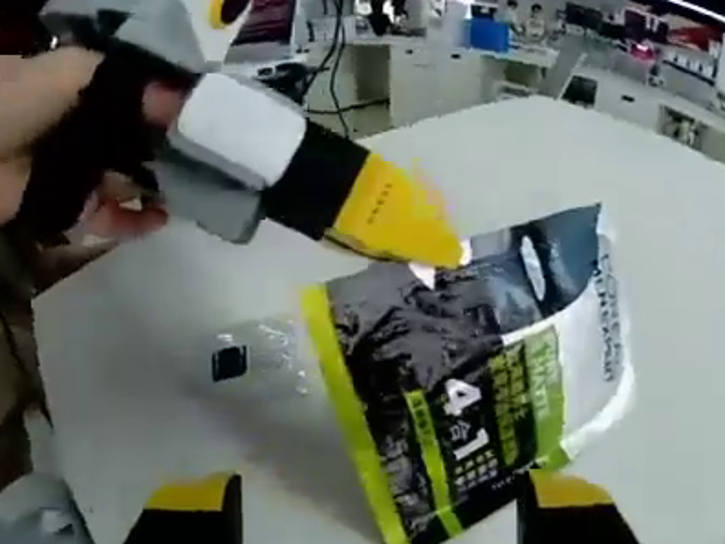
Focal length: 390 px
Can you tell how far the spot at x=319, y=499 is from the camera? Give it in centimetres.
14.8 centimetres

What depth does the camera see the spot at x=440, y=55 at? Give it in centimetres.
237.5 centimetres

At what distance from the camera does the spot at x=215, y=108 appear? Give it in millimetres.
85 millimetres

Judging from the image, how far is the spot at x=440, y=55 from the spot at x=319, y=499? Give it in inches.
110.9 inches

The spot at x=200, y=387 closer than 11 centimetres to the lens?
No

